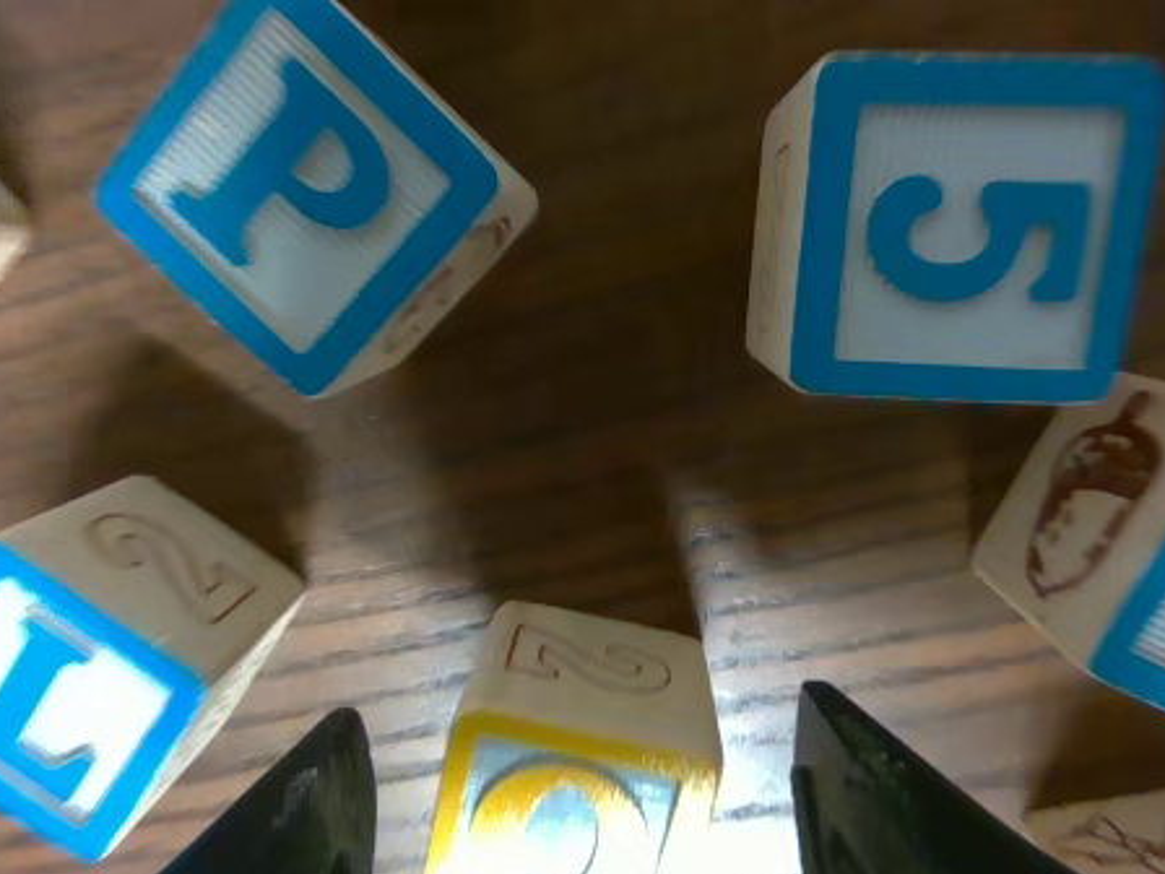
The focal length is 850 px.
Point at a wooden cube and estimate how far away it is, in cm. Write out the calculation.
Location: (581, 768)
Opposite edges: (445, 760), (710, 813)
Apparent size = sqrt((710 - 445)^2 + (813 - 760)^2) = 270 px
Real size: about 2.9 cm
Distance from the camera = focal length * real size / apparent size = 850 * 2.9 / 270 = 9.1 cm
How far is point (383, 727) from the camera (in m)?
0.125
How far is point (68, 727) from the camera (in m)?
0.094
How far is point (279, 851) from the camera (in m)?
0.077
